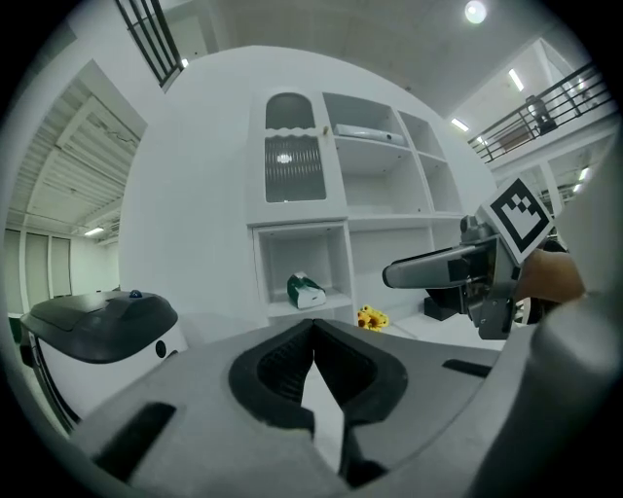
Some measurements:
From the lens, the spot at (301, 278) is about 43.9 cm away.
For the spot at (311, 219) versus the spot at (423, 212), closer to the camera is the spot at (311, 219).
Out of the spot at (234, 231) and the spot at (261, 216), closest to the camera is the spot at (261, 216).
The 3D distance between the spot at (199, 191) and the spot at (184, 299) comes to 55.0 cm.
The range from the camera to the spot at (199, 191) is 61.6 cm.
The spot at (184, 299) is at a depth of 56.9 cm.
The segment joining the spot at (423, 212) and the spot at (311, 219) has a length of 50.5 cm.
